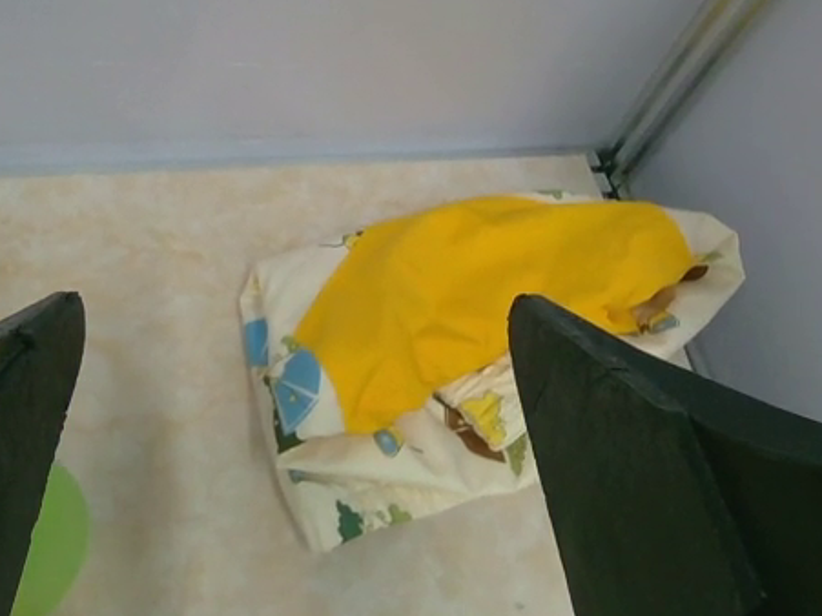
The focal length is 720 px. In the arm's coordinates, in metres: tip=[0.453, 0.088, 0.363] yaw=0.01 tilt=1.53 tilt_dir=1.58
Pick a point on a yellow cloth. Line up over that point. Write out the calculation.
Yellow cloth: at (407, 318)
Where the gripper would land: (245, 596)
Error right in the image ≈ 0.094 m
Error up in the image ≈ 0.153 m
Image right, in the arm's axes = (cos(yaw), sin(yaw)) = (cos(0.01), sin(0.01)) = (1.000, 0.010)
Image up, in the arm's axes = (-sin(yaw), cos(yaw)) = (-0.010, 1.000)
Move = error right × image right + error up × image up = 0.094 × (1.000, 0.010) + 0.153 × (-0.010, 1.000) = (0.092, 0.154) m
New position = tip + move = (0.453, 0.088) + (0.092, 0.154) = (0.545, 0.242) m
Distance to move = √(0.092² + 0.154²) = 0.179 m
Lined up already (within 0.02 m)? 0.179 ≥ 0.02, so no
